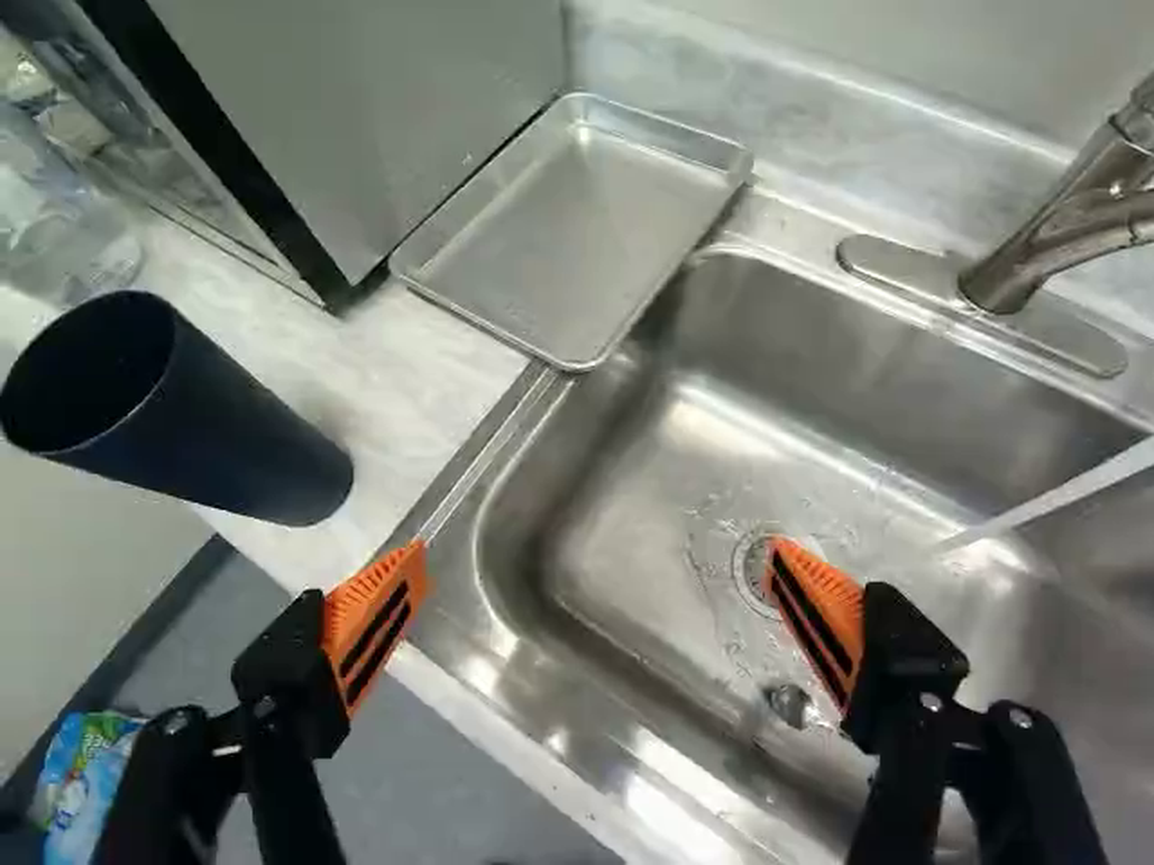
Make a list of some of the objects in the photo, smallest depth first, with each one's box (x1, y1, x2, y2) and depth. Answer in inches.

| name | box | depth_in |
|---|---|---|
| black cup | [0, 292, 353, 526] | 9.2 |
| gray metal appliance | [0, 0, 563, 305] | 11.5 |
| metal baking tray | [391, 94, 752, 371] | 17.0 |
| stainless steel sink | [402, 243, 1154, 863] | 20.5 |

